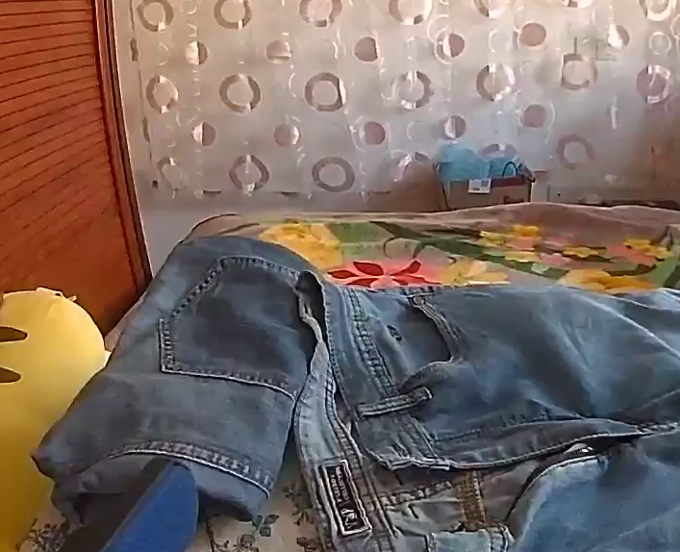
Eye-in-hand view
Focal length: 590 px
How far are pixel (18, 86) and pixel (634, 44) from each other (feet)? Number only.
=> 6.2
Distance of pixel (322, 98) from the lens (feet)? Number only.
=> 6.7
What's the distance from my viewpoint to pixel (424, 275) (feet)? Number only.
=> 4.0
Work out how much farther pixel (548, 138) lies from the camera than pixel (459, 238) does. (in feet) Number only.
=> 2.0
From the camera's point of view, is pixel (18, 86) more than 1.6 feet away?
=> yes
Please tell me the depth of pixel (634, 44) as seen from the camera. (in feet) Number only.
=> 5.9
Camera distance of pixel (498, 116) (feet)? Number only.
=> 6.6
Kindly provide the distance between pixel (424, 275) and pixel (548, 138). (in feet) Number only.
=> 3.5
